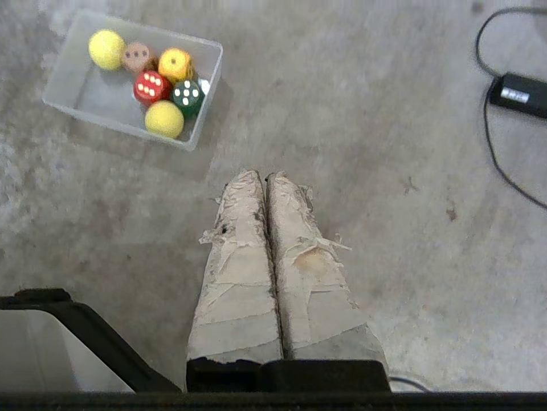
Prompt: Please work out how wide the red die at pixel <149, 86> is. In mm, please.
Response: 61

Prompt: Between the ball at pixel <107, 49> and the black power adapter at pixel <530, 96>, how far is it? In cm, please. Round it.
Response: 71

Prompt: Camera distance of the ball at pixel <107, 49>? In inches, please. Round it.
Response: 25

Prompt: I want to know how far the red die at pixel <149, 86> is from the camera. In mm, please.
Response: 617

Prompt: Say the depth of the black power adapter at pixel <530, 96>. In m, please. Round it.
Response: 0.60

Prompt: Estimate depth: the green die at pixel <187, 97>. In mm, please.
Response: 609

